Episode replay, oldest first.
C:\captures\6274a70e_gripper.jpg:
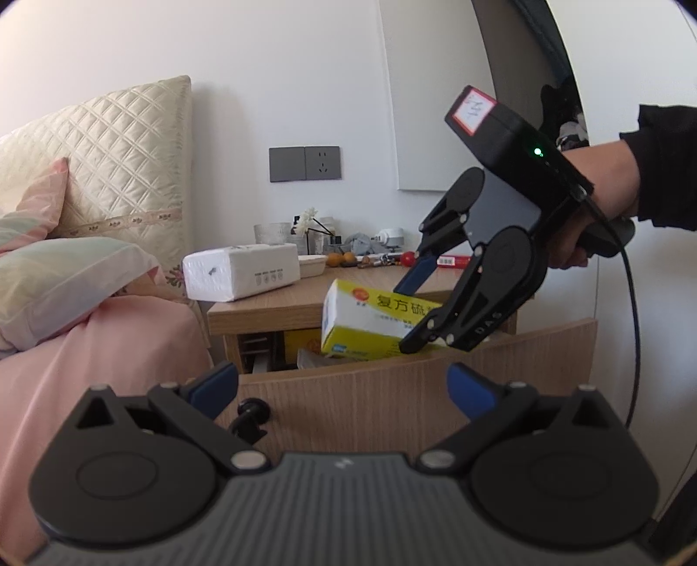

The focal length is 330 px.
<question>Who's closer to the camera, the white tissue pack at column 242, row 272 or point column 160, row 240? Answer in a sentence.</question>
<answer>It looks like the white tissue pack at column 242, row 272 is nearer.</answer>
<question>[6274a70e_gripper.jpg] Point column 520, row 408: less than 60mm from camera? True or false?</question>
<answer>false</answer>
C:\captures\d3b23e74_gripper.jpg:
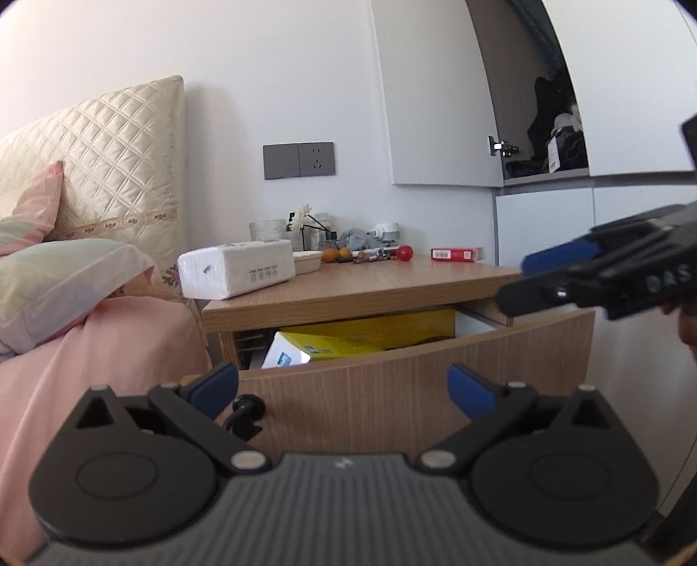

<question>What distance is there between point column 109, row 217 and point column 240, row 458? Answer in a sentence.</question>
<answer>That's roughly 654mm.</answer>
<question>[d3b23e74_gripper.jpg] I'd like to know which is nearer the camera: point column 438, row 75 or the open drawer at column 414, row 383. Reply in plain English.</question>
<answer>The open drawer at column 414, row 383, by the look of it.</answer>
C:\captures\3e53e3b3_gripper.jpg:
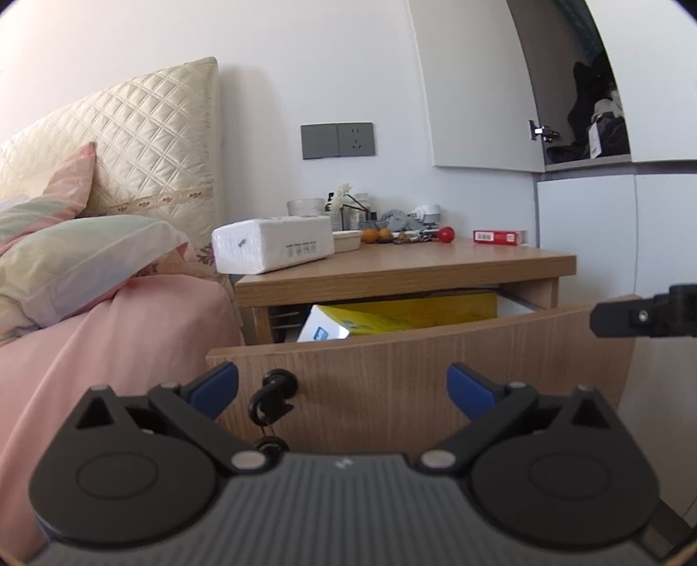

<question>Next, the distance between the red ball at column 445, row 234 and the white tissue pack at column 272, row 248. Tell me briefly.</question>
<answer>Close to 330mm.</answer>
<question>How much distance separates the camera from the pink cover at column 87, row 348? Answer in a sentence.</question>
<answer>That's 204mm.</answer>
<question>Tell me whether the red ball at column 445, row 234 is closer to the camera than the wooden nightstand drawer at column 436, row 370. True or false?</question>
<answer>false</answer>
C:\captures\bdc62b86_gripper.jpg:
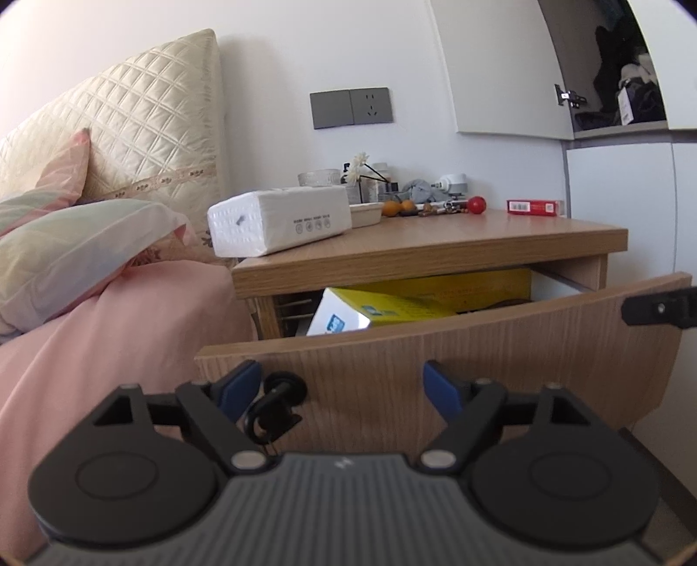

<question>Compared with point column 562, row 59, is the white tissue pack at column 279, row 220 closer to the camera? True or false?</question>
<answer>true</answer>
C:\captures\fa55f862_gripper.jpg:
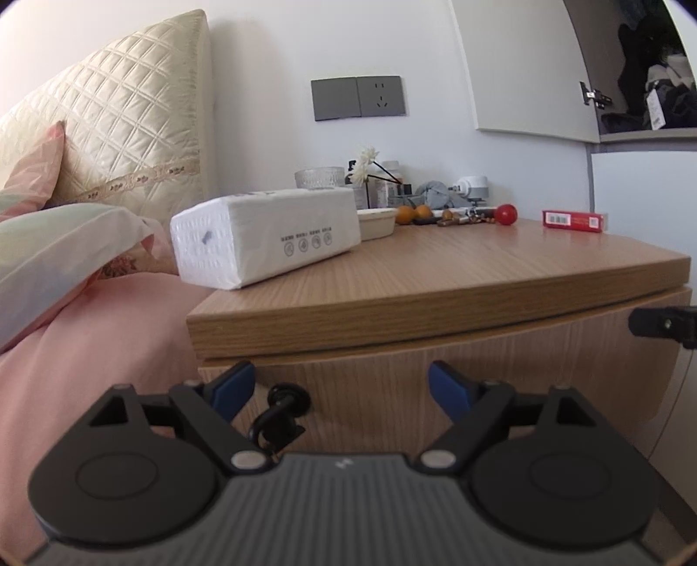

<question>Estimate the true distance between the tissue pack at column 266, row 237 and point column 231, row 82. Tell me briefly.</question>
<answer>Approximately 500mm.</answer>
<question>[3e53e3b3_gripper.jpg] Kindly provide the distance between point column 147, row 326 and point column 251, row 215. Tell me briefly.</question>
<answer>460mm or so.</answer>
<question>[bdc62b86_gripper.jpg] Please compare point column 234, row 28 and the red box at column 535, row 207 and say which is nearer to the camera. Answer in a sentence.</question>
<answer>The red box at column 535, row 207 is closer.</answer>
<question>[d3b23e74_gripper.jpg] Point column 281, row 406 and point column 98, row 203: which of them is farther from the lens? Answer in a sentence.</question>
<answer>The more distant is point column 98, row 203.</answer>
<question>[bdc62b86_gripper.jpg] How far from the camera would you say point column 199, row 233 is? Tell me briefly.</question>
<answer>530mm, roughly.</answer>
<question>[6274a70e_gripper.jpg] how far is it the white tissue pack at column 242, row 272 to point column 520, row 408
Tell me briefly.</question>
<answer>Roughly 318mm.</answer>
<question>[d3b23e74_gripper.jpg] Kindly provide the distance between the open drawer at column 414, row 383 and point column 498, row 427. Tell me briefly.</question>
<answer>roughly 164mm</answer>
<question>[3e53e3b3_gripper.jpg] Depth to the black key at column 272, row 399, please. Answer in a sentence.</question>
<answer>That's 181mm.</answer>
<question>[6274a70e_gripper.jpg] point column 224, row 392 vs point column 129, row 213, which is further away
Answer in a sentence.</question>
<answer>That would be point column 129, row 213.</answer>
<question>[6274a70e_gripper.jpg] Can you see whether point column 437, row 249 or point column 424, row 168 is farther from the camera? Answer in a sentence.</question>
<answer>I'd go with point column 424, row 168.</answer>
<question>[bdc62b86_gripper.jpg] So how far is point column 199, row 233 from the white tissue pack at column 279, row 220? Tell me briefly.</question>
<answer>Roughly 325mm in a straight line.</answer>
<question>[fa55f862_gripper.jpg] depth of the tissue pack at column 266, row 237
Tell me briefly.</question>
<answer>Looks like 198mm.</answer>
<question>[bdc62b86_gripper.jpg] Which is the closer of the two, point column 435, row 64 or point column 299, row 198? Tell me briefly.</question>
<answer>Looks like point column 299, row 198.</answer>
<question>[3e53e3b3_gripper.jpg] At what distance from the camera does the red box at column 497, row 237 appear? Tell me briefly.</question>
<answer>About 477mm.</answer>
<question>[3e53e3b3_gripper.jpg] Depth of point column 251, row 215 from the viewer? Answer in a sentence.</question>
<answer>It's about 707mm away.</answer>
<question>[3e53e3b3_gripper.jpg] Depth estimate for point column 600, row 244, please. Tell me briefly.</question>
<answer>Roughly 559mm from the viewpoint.</answer>
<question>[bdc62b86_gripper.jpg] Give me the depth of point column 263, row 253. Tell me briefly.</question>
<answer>Roughly 275mm from the viewpoint.</answer>
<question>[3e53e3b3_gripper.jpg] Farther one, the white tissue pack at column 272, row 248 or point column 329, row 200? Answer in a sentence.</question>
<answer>The more distant is point column 329, row 200.</answer>
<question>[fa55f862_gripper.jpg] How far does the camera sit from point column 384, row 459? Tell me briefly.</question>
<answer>Somewhere near 61mm.</answer>
